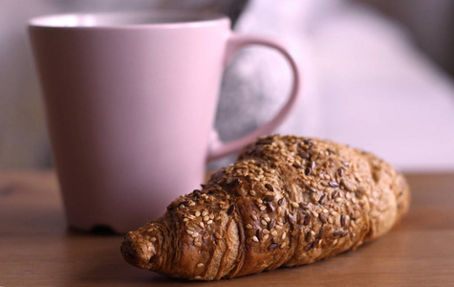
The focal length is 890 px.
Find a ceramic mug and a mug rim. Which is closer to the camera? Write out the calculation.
Ceramic mug: at (136, 108), depth: about 39.5 cm
Mug rim: at (85, 17), depth: about 45.3 cm
Compare the depths: 39.5 < 45.3
Closer: ceramic mug
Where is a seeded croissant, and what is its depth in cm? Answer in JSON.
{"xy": [273, 212], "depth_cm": 35.8}
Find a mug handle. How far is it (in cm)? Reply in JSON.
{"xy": [273, 122], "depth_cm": 44.3}
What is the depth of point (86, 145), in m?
0.40
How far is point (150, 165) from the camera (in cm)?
40.4
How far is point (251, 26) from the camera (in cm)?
59.9
